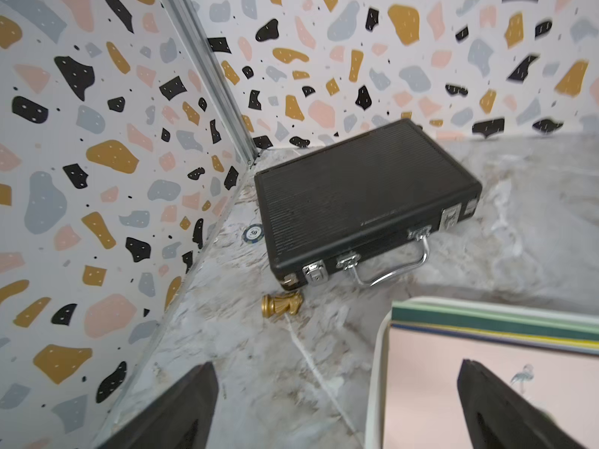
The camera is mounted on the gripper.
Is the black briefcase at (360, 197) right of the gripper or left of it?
right

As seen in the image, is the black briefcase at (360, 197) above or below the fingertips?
above

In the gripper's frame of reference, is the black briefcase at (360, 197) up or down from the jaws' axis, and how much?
down by 1.2 inches

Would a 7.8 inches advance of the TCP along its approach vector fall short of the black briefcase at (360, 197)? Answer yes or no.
yes

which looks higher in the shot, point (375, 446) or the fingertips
the fingertips

